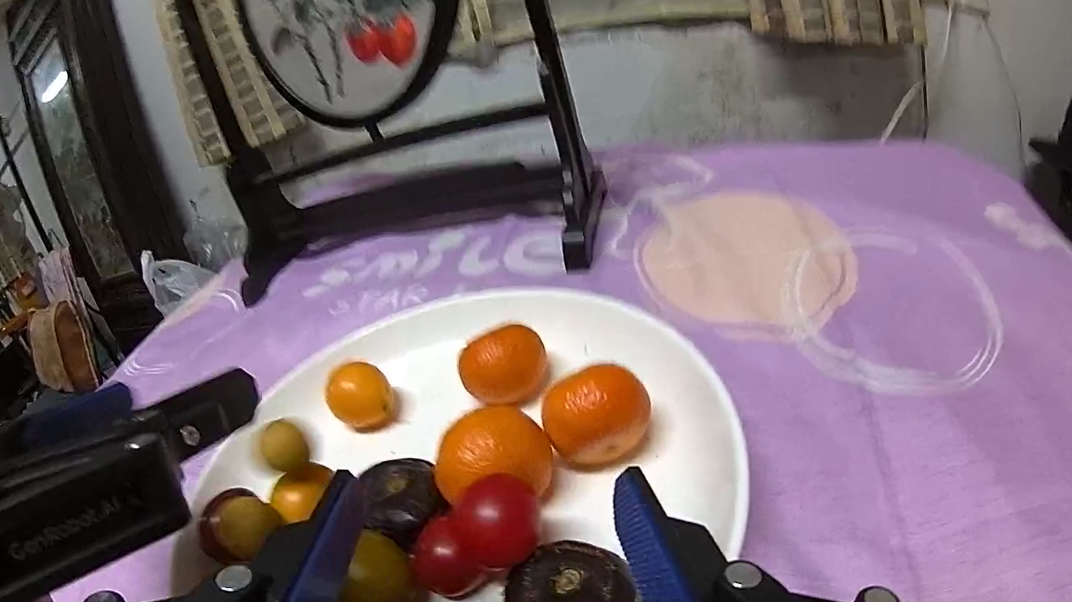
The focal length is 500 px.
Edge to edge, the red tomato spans twenty-eight millimetres.
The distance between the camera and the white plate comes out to one hundred fifty-four millimetres.
